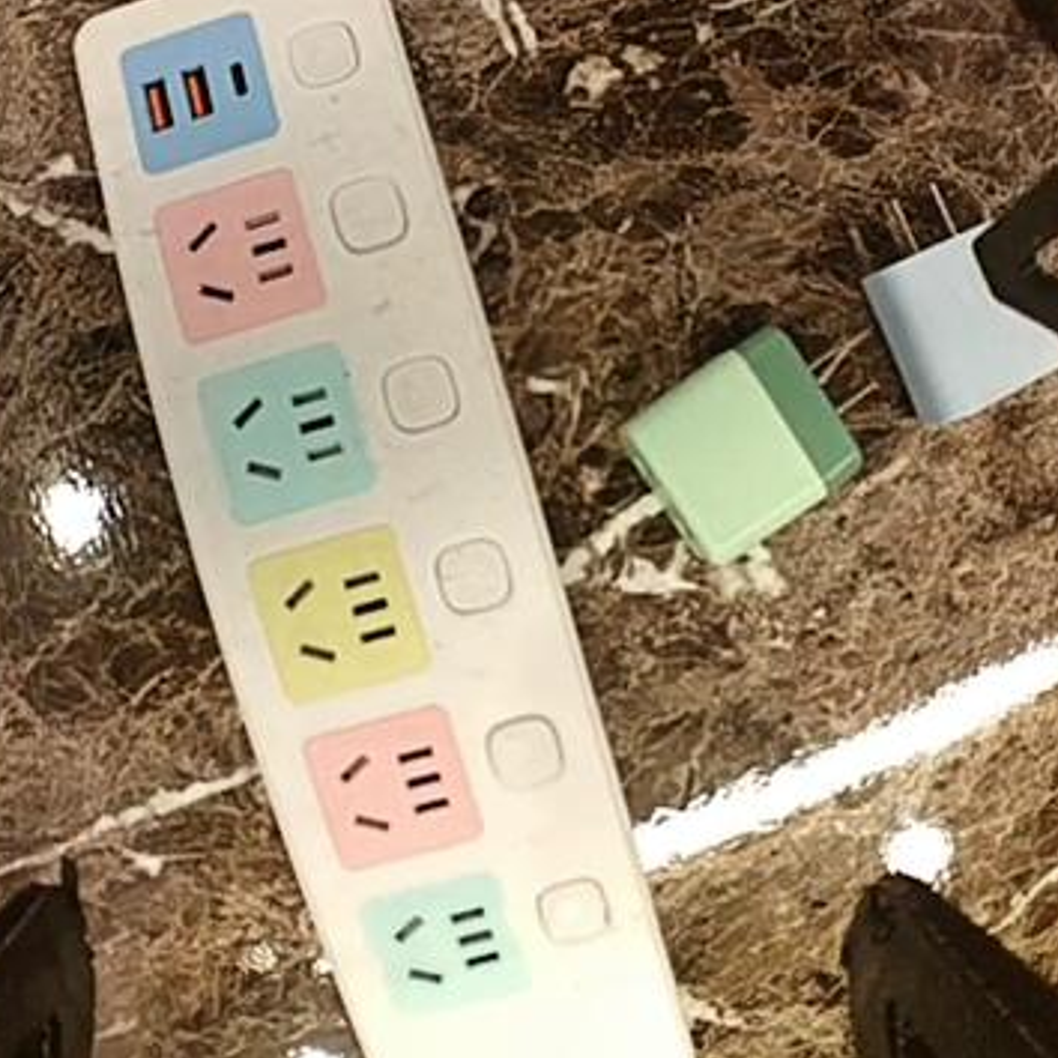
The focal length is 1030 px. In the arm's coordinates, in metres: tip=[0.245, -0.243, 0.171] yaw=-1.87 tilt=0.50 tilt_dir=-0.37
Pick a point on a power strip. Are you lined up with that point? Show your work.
Power strip: pixel (351, 611)
Where the gripper would land: (459, 697)
Gap right in the image: about -0.024 m
Gap up in the image: about 0.019 m
Image right, in the arm's axes = (cos(yaw), sin(yaw)) = (cos(-1.87), sin(-1.87)) = (-0.295, -0.956)
Image up, in the arm's axes = (-sin(yaw), cos(yaw)) = (0.956, -0.295)
Move = gap right * image right + gap up * image up = -0.024 * (-0.295, -0.956) + 0.019 * (0.956, -0.295) = (0.025, 0.017) m
Target = tip + move = (0.245, -0.243) + (0.025, 0.017) = (0.270, -0.226) m
Distance to move = sqrt(0.025^2 + 0.017^2) = 0.030 m
Lined up (within 0.02 m)? 0.030 >= 0.02, so no
